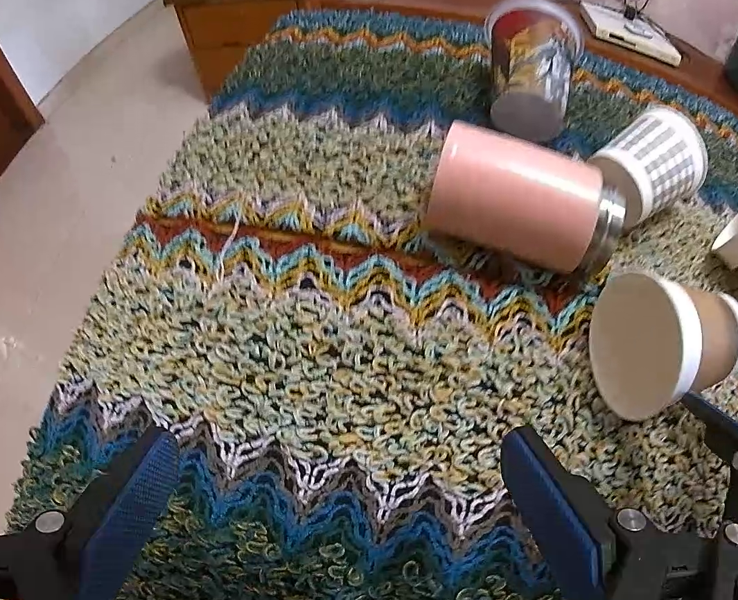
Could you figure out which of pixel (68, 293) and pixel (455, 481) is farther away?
Farther: pixel (68, 293)

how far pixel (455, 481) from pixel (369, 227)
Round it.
Looks like 0.15 m.

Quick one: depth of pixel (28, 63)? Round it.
Depth: 1.28 m.

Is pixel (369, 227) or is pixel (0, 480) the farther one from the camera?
The farther one is pixel (0, 480).

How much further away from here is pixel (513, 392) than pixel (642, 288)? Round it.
Around 0.03 m, I think.

